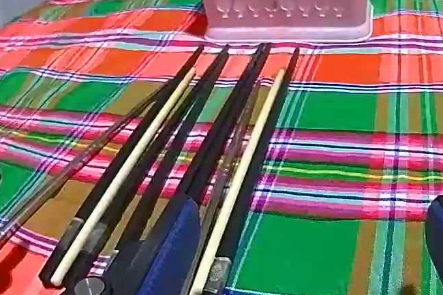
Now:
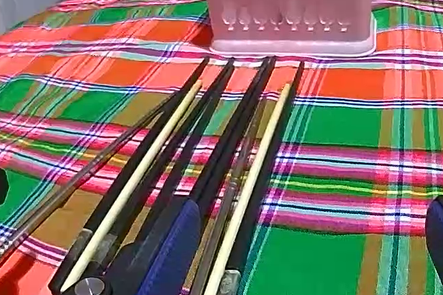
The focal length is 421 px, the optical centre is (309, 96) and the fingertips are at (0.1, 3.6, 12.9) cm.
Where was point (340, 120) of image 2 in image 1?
[335, 105]
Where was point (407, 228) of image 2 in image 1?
[403, 213]
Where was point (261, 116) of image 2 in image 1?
[255, 102]
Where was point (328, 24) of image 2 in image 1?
[324, 10]
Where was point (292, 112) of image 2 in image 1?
[286, 97]
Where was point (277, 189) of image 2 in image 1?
[270, 175]
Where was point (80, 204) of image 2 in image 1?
[71, 193]
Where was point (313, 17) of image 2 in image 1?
[308, 3]
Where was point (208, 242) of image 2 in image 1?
[199, 230]
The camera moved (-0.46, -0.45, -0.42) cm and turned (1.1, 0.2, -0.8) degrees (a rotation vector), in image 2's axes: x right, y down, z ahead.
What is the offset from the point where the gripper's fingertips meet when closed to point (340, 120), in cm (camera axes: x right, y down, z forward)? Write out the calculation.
In image 1: (335, 105)
Lens distortion: small
Corrected for the turn = (335, 105) rotated by (-1.1, -0.2, 0.8) degrees = (333, 113)
Shift in x = 333 - 340 = -7 px, too small to triangulate
Estimated depth: about 26.3 cm
Right of the camera = (x - centre x) * depth / focal length = (340 - 309) * 26.3 / 421 = 1.9 cm
Down from the camera = (y - centre y) * depth / focal length = (120 - 96) * 26.3 / 421 = 1.5 cm
Offset = (right, down, depth) - fingertips = (1.9, 1.5, 26.3) - (0.1, 3.6, 12.9) = (1.8, -2.1, 13.4) cm
Between the fingers? no
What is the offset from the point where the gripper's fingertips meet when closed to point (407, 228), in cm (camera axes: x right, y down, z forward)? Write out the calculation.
In image 1: (403, 213)
Lens distortion: too large to triangulate
Estimated depth: about 18.1 cm
Right of the camera: about 4.5 cm
Down from the camera: about 6.0 cm
Offset = (right, down, depth) - fingertips = (4.5, 6.0, 18.1) - (0.1, 3.6, 12.9) = (4.4, 2.4, 5.2) cm
Between the fingers? no
